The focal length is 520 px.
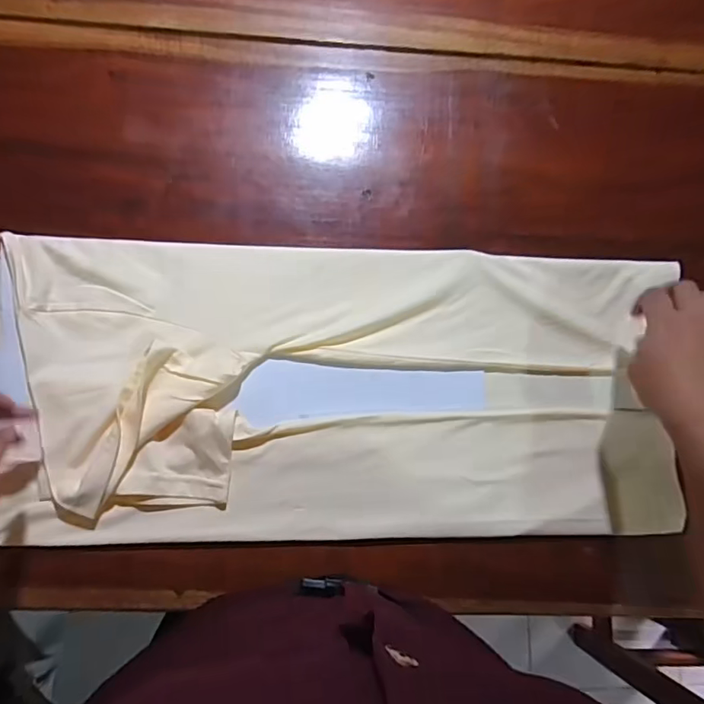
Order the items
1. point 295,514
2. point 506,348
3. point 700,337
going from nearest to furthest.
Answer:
point 700,337, point 295,514, point 506,348

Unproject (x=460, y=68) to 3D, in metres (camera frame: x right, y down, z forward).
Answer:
(0.112, -0.296, 0.581)

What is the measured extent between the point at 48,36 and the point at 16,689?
1006 millimetres

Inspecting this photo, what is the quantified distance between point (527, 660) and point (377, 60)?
54.58 inches

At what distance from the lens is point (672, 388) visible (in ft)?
1.372

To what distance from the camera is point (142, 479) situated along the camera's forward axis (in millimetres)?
469

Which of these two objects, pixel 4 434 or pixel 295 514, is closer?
pixel 4 434

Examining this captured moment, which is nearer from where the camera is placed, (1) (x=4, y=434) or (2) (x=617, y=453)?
(1) (x=4, y=434)

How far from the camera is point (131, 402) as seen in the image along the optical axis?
18.71 inches

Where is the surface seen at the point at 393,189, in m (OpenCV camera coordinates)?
(0.042, -0.164, 0.554)

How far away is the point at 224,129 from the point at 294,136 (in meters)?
0.073

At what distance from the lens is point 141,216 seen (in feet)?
1.732

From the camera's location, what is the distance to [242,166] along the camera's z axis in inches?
21.59

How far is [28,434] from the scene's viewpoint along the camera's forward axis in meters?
0.463

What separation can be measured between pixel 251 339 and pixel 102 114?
0.276 meters

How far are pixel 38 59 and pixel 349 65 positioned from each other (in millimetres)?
316

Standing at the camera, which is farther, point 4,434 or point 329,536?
point 329,536

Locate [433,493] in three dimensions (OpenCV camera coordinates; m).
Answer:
(0.081, 0.144, 0.519)

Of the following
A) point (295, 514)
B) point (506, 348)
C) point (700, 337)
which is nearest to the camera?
point (700, 337)

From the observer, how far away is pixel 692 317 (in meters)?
0.445

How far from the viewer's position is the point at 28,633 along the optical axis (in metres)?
1.027

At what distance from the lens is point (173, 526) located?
1.589 ft

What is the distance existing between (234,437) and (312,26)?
434mm
